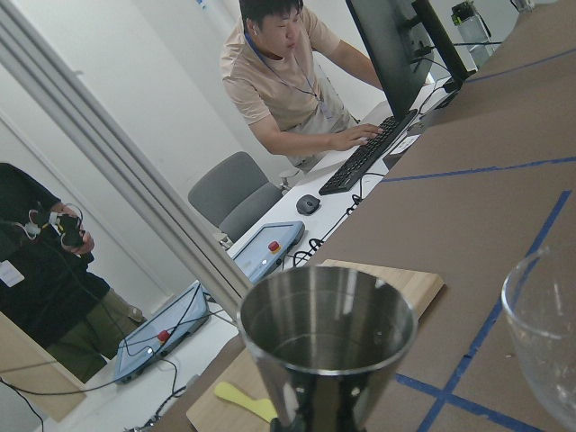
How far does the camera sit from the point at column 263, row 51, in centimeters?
about 152.4 centimeters
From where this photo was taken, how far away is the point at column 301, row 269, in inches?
about 8.8 inches
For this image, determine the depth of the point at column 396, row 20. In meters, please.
about 1.089 meters
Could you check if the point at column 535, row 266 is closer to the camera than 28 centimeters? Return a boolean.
true
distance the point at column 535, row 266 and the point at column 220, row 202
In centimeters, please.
about 215.6 centimeters
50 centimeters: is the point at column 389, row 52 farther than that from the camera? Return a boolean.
true
